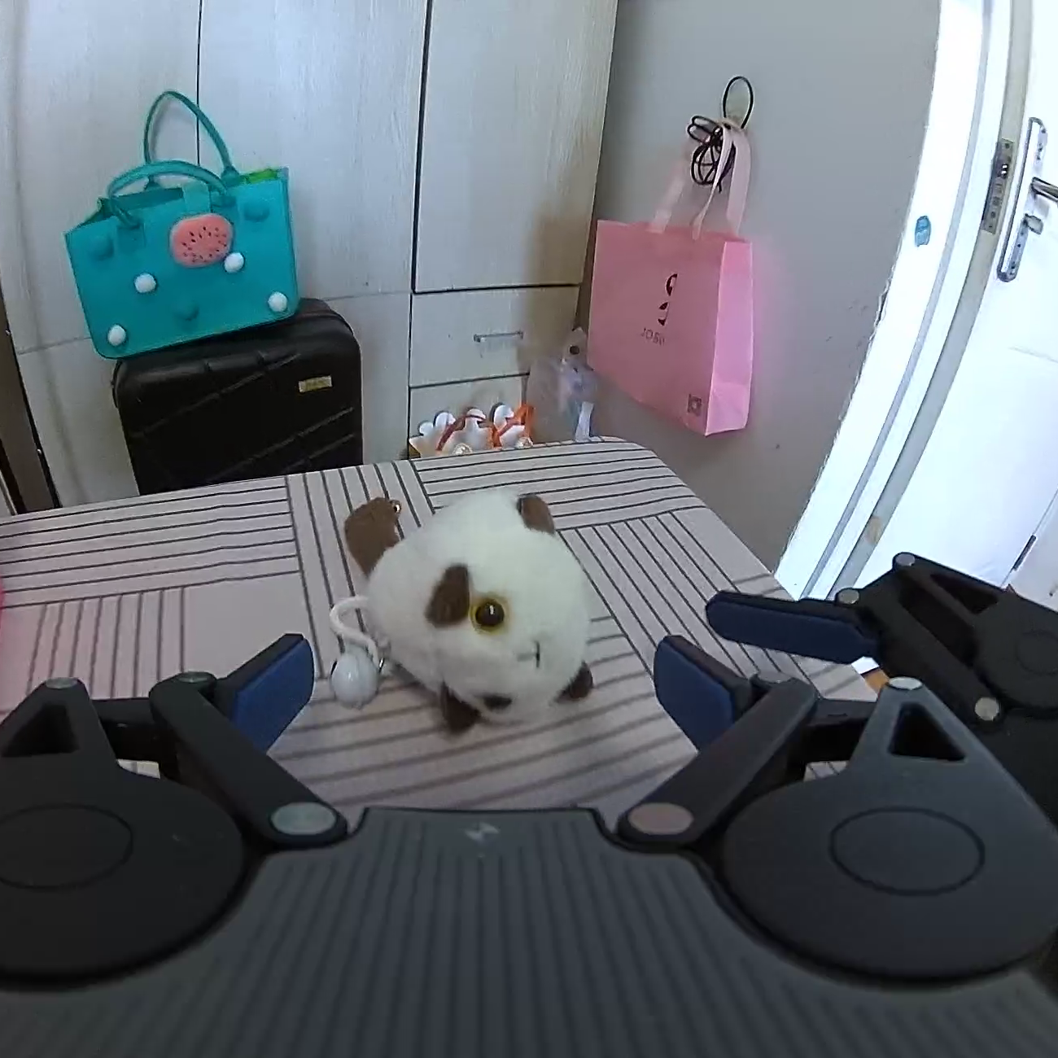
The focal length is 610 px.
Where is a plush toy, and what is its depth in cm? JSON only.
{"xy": [476, 601], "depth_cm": 17.1}
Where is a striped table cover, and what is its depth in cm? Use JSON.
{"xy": [124, 592], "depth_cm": 23.9}
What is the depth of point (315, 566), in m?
0.269
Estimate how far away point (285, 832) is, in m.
0.056
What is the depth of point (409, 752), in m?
0.199
